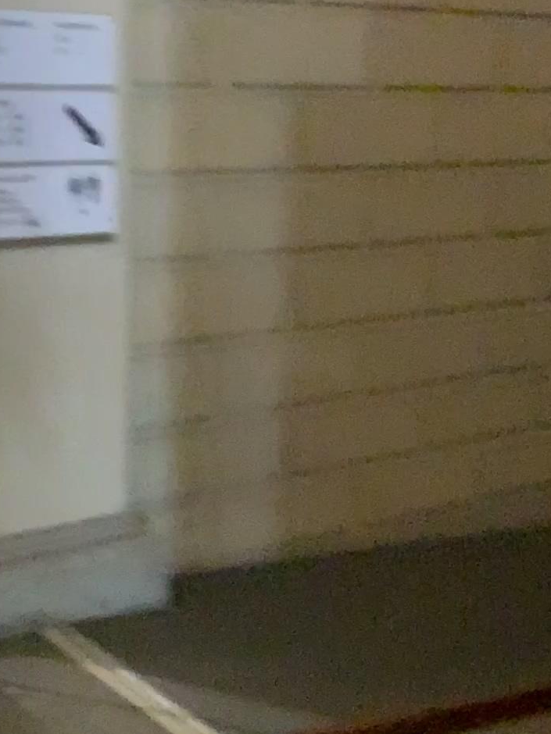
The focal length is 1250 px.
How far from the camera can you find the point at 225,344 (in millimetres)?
4349

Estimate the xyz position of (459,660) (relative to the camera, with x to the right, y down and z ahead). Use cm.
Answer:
(55, 88, 385)

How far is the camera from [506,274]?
16.6 feet

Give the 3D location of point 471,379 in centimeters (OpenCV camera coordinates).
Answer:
(77, 5, 504)

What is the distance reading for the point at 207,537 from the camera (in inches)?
174

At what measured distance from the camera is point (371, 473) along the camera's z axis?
4.88 meters

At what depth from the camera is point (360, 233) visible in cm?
466

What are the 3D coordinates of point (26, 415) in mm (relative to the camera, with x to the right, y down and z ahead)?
(-751, 146, 3735)

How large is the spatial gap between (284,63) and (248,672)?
205 centimetres

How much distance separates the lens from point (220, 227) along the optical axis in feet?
13.9

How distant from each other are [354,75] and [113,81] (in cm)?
108

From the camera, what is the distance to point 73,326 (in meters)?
3.79

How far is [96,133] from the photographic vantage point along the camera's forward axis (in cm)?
369

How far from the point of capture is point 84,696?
3319 millimetres
